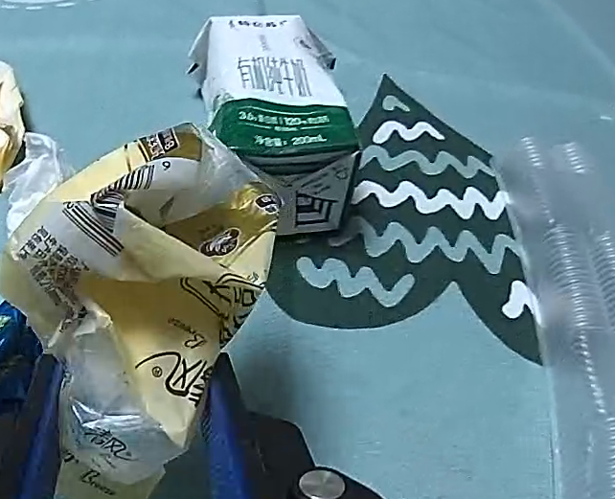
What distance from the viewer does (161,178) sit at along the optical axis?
10.1cm

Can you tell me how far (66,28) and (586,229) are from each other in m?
0.285

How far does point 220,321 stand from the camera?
0.107m

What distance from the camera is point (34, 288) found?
9.9cm

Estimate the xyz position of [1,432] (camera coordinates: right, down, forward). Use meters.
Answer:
(-0.048, 0.030, 0.083)

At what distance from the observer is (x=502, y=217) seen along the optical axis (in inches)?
9.23

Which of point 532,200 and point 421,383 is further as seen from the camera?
point 532,200

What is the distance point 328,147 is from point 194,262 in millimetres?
95

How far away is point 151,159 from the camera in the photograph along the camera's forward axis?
101 mm

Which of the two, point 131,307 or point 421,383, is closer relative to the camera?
point 131,307

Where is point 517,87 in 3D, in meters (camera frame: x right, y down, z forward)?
(0.123, -0.087, 0.312)

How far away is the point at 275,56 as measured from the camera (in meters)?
0.216

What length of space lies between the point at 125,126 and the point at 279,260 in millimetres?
96

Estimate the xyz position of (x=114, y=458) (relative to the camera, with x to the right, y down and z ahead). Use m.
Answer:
(-0.036, 0.042, 0.108)

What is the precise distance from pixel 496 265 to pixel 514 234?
0.070ft

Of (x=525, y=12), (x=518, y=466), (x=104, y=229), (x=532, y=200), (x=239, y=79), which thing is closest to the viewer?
(x=104, y=229)

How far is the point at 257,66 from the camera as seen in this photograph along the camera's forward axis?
0.686ft

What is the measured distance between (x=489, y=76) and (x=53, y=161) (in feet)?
0.808

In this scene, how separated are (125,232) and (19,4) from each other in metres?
0.311

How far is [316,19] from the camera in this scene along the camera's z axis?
1.098ft

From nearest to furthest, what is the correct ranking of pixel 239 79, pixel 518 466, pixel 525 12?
pixel 518 466
pixel 239 79
pixel 525 12

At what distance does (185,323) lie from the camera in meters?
0.105

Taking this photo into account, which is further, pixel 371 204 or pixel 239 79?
pixel 371 204
